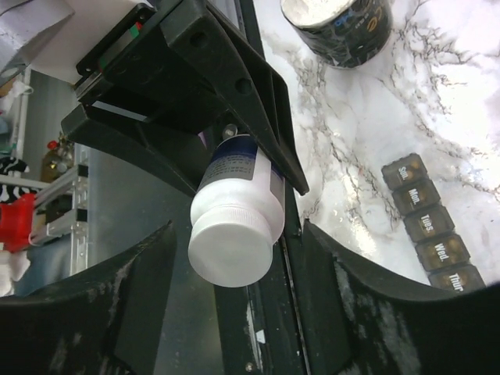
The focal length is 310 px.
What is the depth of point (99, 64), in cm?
14.5
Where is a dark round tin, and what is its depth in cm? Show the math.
Location: (349, 38)
Edges: (306, 43), (391, 26)
Apparent size = sqrt((391 - 306)**2 + (43 - 26)**2) = 87 px
Actual size ~ 10.3 cm
Depth = focal length * actual size / apparent size = 310 * 10.3 / 87 = 36.7 cm
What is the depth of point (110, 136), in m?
0.162
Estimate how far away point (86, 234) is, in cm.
72.1
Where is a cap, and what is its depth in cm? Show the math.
Location: (230, 251)
Edges: (188, 246), (272, 246)
Apparent size = 272 - 188 = 84 px
Actual size ~ 3.8 cm
Depth = focal length * actual size / apparent size = 310 * 3.8 / 84 = 14.0 cm
